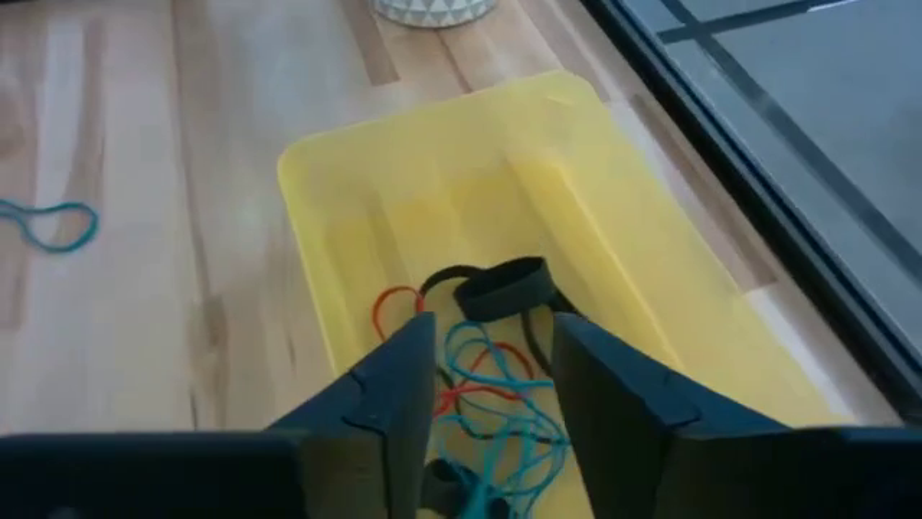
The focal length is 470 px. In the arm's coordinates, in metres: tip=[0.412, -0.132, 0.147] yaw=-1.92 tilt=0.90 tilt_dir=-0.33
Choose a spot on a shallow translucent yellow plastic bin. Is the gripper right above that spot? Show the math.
Shallow translucent yellow plastic bin: at (497, 175)
Spot straight below the gripper: (486, 445)
Gap right in the picture: about 0.011 m
Gap up in the picture: about 0.177 m
Picture right, in the arm's axes = (cos(yaw), sin(yaw)) = (cos(-1.92), sin(-1.92)) = (-0.342, -0.940)
Picture up, in the arm's axes = (-sin(yaw), cos(yaw)) = (0.940, -0.342)
Move = gap right * picture right + gap up * picture up = 0.011 * (-0.342, -0.940) + 0.177 * (0.940, -0.342) = (0.163, -0.071) m
New position = tip + move = (0.412, -0.132) + (0.163, -0.071) = (0.575, -0.203) m
Distance to move = sqrt(0.163^2 + (-0.071)^2) = 0.178 m
Lined up (within 0.02 m)? 0.178 >= 0.02, so no
